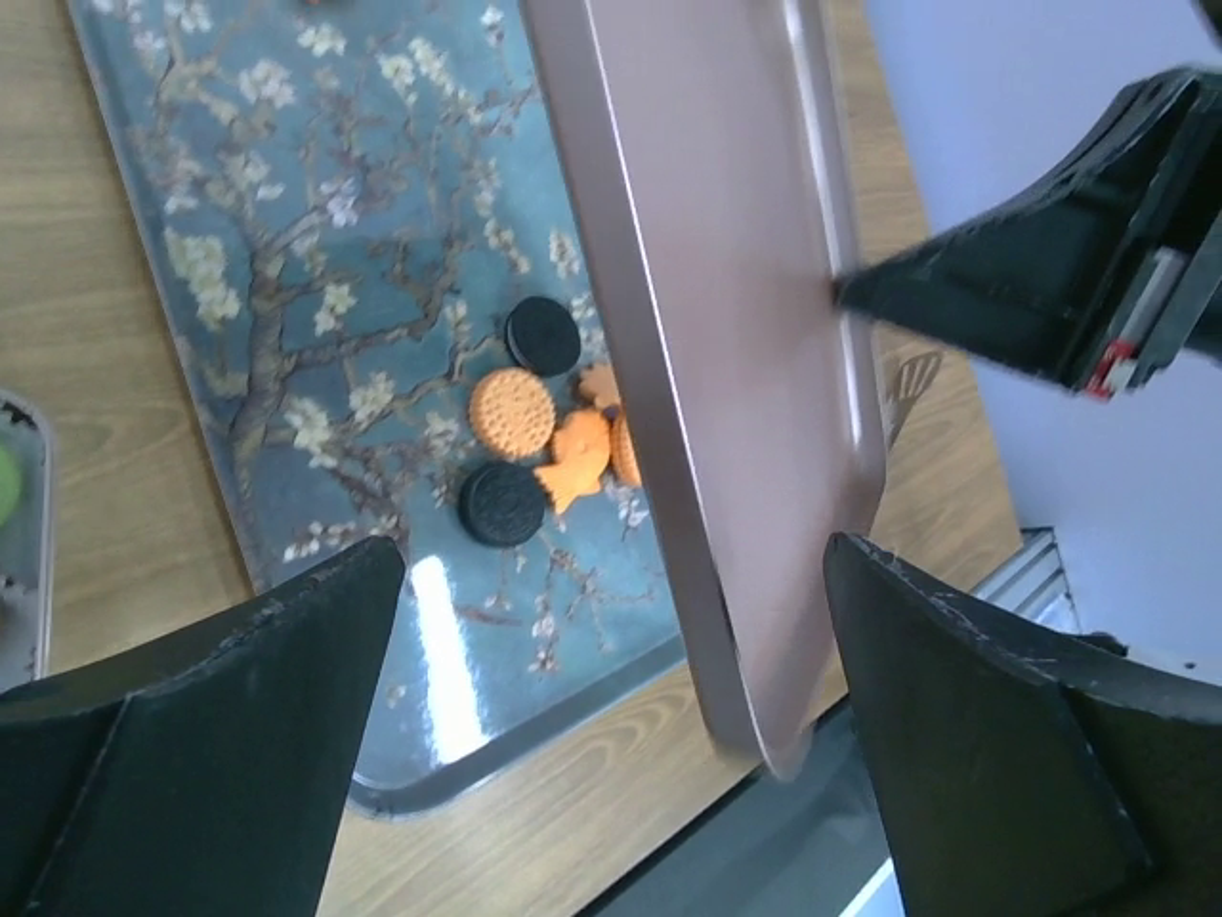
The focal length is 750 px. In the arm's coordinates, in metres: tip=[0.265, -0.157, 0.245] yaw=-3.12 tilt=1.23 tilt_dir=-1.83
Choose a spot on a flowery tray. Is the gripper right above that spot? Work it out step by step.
Flowery tray: at (340, 170)
Spot straight below the gripper: (297, 610)
Gap right in the image ~ -0.002 m
Gap up in the image ~ 0.217 m
Image right, in the arm's axes = (cos(yaw), sin(yaw)) = (cos(-3.12), sin(-3.12)) = (-1.000, -0.022)
Image up, in the arm's axes = (-sin(yaw), cos(yaw)) = (0.022, -1.000)
Move = gap right * image right + gap up * image up = -0.002 * (-1.000, -0.022) + 0.217 * (0.022, -1.000) = (0.007, -0.217) m
Goal = tip + move = (0.265, -0.157) + (0.007, -0.217) = (0.272, -0.374) m
Distance to move = sqrt(0.007**2 + (-0.217)**2) = 0.217 m
Lined up (within 0.02 m)? 0.217 >= 0.02, so no
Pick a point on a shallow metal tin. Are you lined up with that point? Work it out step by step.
Shallow metal tin: at (27, 535)
Spot straight below the gripper: (297, 610)
Gap right in the image ~ -0.099 m
Gap up in the image ~ 0.021 m
Image right, in the arm's axes = (cos(yaw), sin(yaw)) = (cos(-3.12), sin(-3.12)) = (-1.000, -0.022)
Image up, in the arm's axes = (-sin(yaw), cos(yaw)) = (0.022, -1.000)
Move = gap right * image right + gap up * image up = -0.099 * (-1.000, -0.022) + 0.021 * (0.022, -1.000) = (0.099, -0.019) m
Goal = tip + move = (0.265, -0.157) + (0.099, -0.019) = (0.364, -0.176) m
Distance to move = sqrt(0.099**2 + (-0.019)**2) = 0.101 m
Lined up (within 0.02 m)? 0.101 >= 0.02, so no
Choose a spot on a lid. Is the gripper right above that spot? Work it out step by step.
Lid: at (694, 109)
Spot straight below the gripper: (297, 610)
Gap right in the image ~ 0.024 m
Gap up in the image ~ 0.113 m
Image right, in the arm's axes = (cos(yaw), sin(yaw)) = (cos(-3.12), sin(-3.12)) = (-1.000, -0.022)
Image up, in the arm's axes = (-sin(yaw), cos(yaw)) = (0.022, -1.000)
Move = gap right * image right + gap up * image up = 0.024 * (-1.000, -0.022) + 0.113 * (0.022, -1.000) = (-0.022, -0.114) m
Goal = tip + move = (0.265, -0.157) + (-0.022, -0.114) = (0.243, -0.271) m
Distance to move = sqrt((-0.022)**2 + (-0.114)**2) = 0.116 m
Lined up (within 0.02 m)? 0.116 >= 0.02, so no
